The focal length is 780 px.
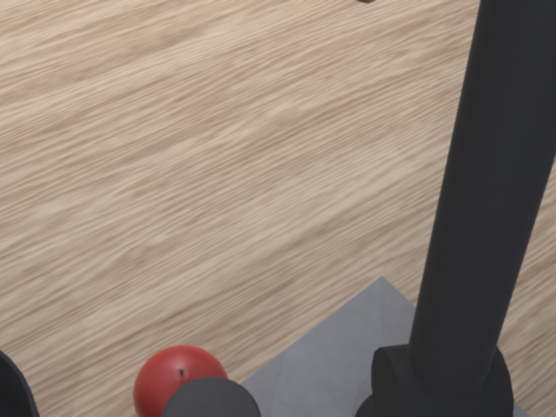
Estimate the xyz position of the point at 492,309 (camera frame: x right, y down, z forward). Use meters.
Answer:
(0.119, 0.056, 0.431)

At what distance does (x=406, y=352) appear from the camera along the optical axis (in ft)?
1.633

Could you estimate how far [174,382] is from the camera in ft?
1.826

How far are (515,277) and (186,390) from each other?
20.0cm

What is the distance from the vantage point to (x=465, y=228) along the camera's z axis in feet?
1.317

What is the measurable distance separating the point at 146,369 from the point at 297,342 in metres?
0.142

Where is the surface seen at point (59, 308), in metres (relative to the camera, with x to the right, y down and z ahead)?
(-0.184, 0.084, 0.658)

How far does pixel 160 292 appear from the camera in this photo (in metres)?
0.676

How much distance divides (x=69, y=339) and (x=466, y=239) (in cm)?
37.0

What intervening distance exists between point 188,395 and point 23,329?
0.791 feet

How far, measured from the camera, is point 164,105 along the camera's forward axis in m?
0.807

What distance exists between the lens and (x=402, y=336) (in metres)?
0.670

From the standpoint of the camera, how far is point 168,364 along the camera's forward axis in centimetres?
56.6

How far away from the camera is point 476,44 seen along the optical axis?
1.166 ft

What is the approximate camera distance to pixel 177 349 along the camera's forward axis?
578 millimetres

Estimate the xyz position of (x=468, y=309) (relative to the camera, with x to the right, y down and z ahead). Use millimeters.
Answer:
(105, 56, 431)

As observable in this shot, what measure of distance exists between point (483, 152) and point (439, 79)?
51.5cm
